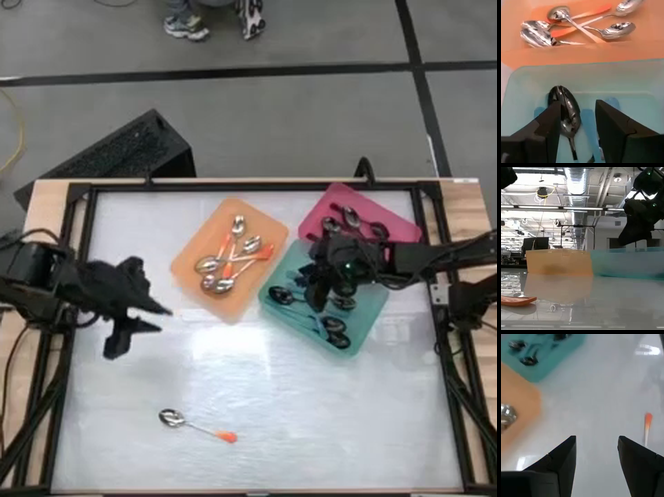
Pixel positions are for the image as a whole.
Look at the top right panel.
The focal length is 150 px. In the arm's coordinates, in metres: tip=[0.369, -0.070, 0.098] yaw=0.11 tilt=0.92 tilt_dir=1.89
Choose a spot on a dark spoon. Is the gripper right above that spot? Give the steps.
Dark spoon: at (567, 112)
Where the gripper would land: (590, 133)
Error right in the image: about -0.025 m
Error up in the image: about 0.022 m
Image right, in the arm's axes = (cos(yaw), sin(yaw)) = (cos(0.11), sin(0.11)) = (0.994, 0.110)
Image up, in the arm's axes = (-sin(yaw), cos(yaw)) = (-0.110, 0.994)
Move = error right * image right + error up * image up = -0.025 * (0.994, 0.110) + 0.022 * (-0.110, 0.994) = (-0.027, 0.019) m
Target = tip + move = (0.369, -0.070) + (-0.027, 0.019) = (0.342, -0.051) m
Length of the move = sqrt((-0.027)^2 + 0.019^2) = 0.033 m
Lined up (within 0.02 m)? 0.033 >= 0.02, so no
